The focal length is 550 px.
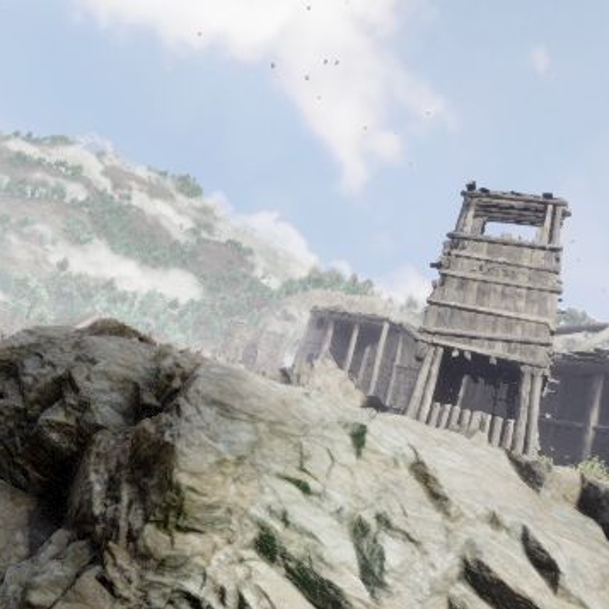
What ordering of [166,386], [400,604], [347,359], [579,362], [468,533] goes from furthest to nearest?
[347,359], [579,362], [166,386], [468,533], [400,604]

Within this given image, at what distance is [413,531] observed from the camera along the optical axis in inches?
315

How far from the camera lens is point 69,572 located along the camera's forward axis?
306 inches

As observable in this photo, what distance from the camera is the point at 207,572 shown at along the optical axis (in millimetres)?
7769

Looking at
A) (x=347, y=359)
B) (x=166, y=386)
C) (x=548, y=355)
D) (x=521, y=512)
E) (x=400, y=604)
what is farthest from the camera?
(x=347, y=359)

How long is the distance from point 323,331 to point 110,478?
106ft

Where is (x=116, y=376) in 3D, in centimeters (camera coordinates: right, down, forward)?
(-432, 165, 1249)

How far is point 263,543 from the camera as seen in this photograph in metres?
8.03

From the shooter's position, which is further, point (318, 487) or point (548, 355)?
point (548, 355)

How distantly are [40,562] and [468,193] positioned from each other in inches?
629

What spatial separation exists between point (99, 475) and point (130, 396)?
9.29 feet

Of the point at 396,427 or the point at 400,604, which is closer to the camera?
the point at 400,604

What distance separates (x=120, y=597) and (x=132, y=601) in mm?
167

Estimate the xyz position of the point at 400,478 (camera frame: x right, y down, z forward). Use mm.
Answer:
(1518, 2790, 9023)

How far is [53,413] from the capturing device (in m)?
11.8

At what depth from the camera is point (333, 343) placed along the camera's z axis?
4508 cm

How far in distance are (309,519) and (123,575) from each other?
2633 millimetres

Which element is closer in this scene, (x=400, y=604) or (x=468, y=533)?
(x=400, y=604)

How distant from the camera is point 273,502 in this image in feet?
27.2

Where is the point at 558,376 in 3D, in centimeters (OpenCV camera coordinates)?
(1096, 308, 2430)

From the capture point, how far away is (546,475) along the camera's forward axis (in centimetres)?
1020

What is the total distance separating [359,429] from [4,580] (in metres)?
5.86

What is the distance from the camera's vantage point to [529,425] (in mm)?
15527
